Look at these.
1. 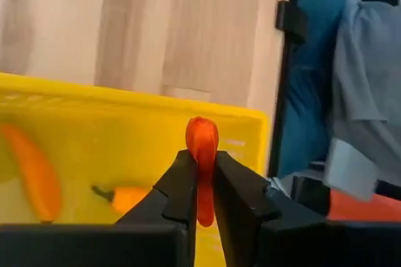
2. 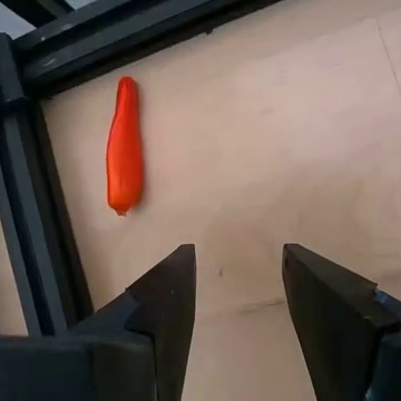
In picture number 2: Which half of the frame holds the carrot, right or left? left
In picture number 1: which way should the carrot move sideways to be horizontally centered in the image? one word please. right
